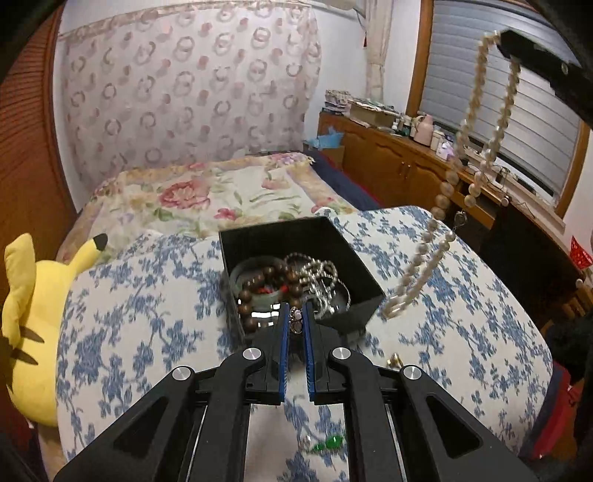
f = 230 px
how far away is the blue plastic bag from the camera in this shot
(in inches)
69.6 inches
